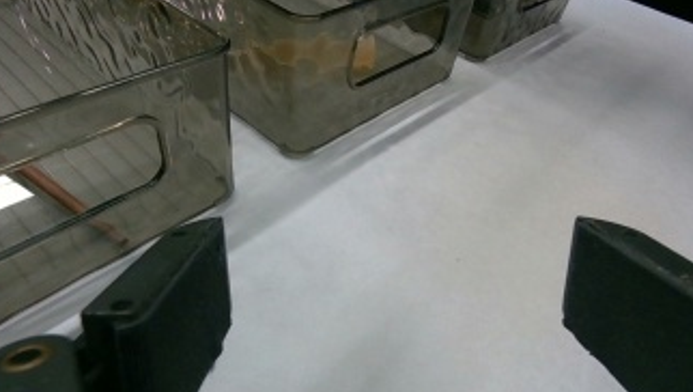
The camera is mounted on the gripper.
Looking at this photo, what's the depth of the point at (446, 173), in cm? Tell me briefly.
Answer: Estimated at 25.5 centimetres.
Camera distance of the point at (653, 274), in cm? Tell me briefly.
Answer: 7.3 centimetres, roughly.
How long would a straight line from the point at (539, 216) to the point at (422, 315) be, in cm? Tell me briefly.
Answer: approx 9.4 centimetres
Is the camera more than 7.8 centimetres away from the point at (237, 306)? Yes or no?
Answer: Yes
In terms of distance to the camera, which is greater: the point at (422, 315) or the point at (539, 216)? Answer in a sentence.
Answer: The more distant is the point at (539, 216).
the point at (125, 100) further than 40 centimetres from cam
Yes or no?
Answer: No
